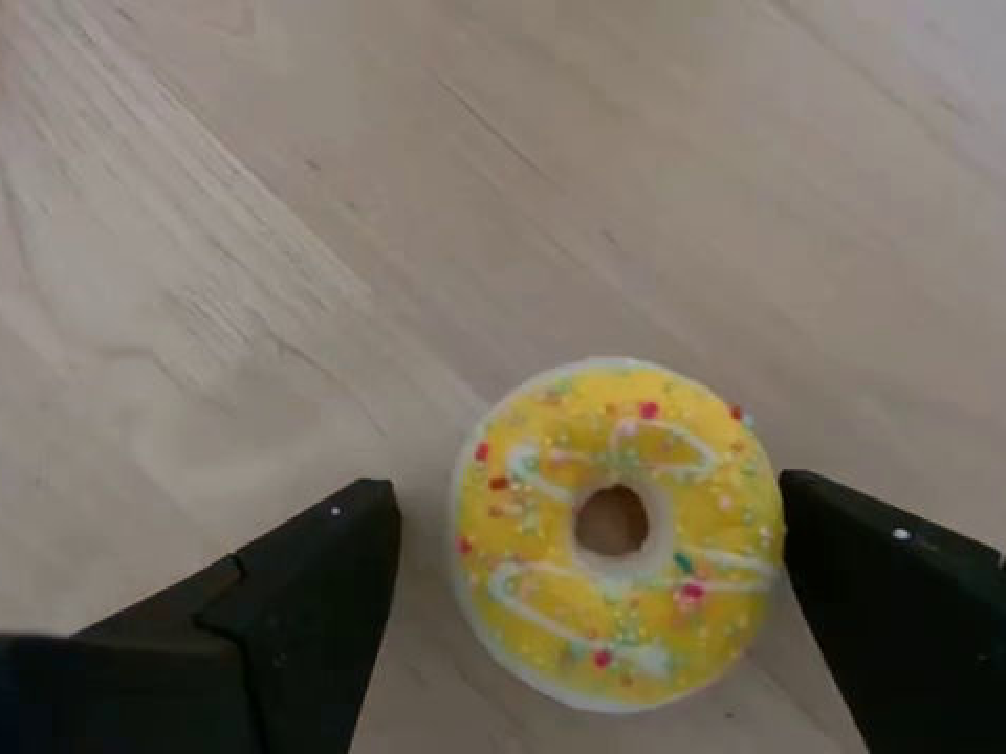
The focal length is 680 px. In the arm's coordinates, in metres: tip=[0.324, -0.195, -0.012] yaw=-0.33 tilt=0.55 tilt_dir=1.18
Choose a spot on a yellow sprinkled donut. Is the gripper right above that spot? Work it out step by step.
Yellow sprinkled donut: at (617, 522)
Going straight down, the gripper lands at: (590, 495)
Offset right in the picture ~ 0.002 m
Offset up in the picture ~ -0.005 m
Picture right, in the arm's axes = (cos(yaw), sin(yaw)) = (cos(-0.33), sin(-0.33)) = (0.946, -0.324)
Picture up, in the arm's axes = (-sin(yaw), cos(yaw)) = (0.324, 0.946)
Move = offset right * picture right + offset up * picture up = 0.002 * (0.946, -0.324) + (-0.005) * (0.324, 0.946) = (0.000, -0.005) m
Target = tip + move = (0.324, -0.195) + (0.000, -0.005) = (0.324, -0.200) m
Distance to move = sqrt(0.000**2 + (-0.005)**2) = 0.005 m
Lined up (within 0.02 m)? 0.005 < 0.02, so yes
